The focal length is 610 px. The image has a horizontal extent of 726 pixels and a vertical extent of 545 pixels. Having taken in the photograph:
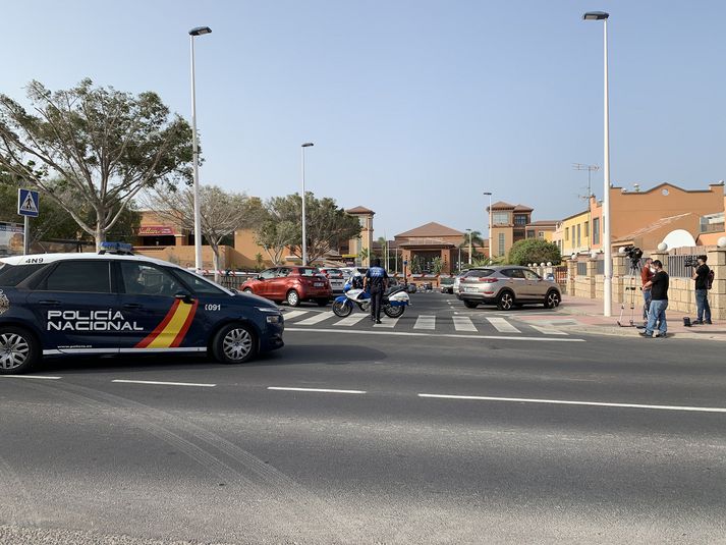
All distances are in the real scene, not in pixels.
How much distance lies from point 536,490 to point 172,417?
3.59m

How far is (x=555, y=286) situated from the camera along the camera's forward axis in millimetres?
23734

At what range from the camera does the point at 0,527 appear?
362cm

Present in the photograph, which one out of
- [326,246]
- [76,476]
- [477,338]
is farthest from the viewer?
[326,246]

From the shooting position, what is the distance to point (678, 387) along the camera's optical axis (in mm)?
7863

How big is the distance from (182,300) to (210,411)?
3085 mm

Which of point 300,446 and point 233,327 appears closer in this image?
point 300,446

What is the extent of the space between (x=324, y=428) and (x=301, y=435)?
11.9 inches

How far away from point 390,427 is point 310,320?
11.6 m

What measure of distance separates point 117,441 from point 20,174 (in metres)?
25.2

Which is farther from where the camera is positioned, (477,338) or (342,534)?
(477,338)

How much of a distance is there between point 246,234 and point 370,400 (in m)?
62.4

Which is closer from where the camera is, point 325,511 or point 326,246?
point 325,511

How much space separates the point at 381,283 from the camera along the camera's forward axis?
16.4 metres

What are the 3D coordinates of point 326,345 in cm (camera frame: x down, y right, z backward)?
(139, -69, -1155)

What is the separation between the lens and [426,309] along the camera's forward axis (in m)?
22.7

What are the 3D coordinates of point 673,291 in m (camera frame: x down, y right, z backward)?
(0.65, 10.43, -20.50)

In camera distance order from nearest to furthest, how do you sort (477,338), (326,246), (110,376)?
(110,376) < (477,338) < (326,246)

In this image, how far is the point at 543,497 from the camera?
4066mm

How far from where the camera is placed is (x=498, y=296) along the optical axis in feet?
73.5

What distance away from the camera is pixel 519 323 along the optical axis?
17422 millimetres

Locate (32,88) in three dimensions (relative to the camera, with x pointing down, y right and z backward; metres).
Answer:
(-7.36, -13.22, -24.39)

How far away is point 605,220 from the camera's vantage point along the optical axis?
19.4 meters
